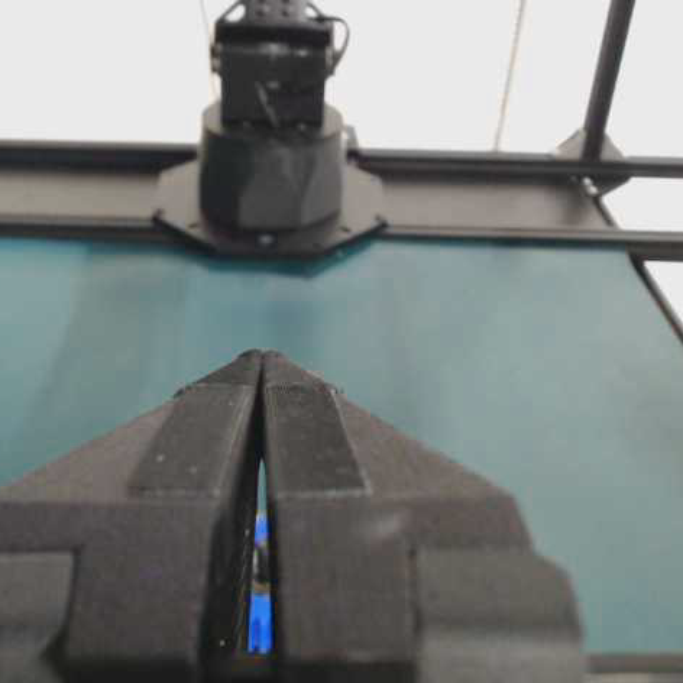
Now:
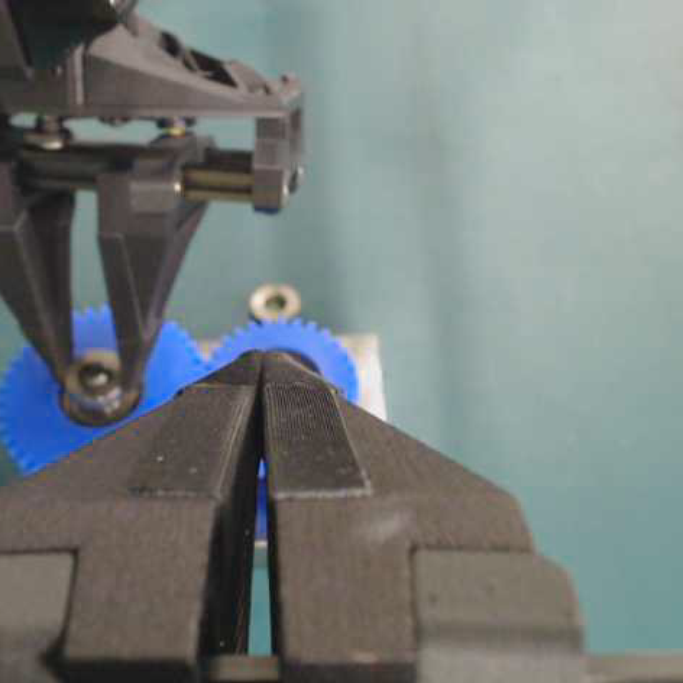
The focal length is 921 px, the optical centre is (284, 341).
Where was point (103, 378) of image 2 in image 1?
hidden
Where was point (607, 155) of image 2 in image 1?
[570, 412]
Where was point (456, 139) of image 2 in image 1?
[441, 394]
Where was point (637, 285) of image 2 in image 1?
[600, 512]
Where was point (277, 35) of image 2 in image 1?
[291, 313]
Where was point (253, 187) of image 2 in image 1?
hidden
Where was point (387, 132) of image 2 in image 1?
[382, 386]
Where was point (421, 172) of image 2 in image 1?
[411, 418]
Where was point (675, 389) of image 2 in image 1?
[638, 596]
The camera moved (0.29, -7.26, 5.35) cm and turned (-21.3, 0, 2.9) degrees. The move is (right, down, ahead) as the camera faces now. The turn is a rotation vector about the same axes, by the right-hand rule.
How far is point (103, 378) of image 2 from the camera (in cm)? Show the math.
Same point in image 1: hidden, so can't triangulate
Depth ≈ 32.6 cm
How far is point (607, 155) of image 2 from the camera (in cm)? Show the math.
Same point in image 1: (570, 412)
Lens distortion: small
With the camera's turn undone = (570, 412) rotated by (21.3, 0, -2.9) degrees = (577, 46)
Shift in y = 46 − 155 = -109 px
Pixels from centre = 46 − 341 = -295 px
Depth = (focal length × move down − pixels from centre × move ahead) / shift = (921 × (-7.26) − (-295) × 5.35) / (-109) = (-6686.46 − (-1578.25)) / (-109) = -5108.21 / (-109) = 46.9 cm
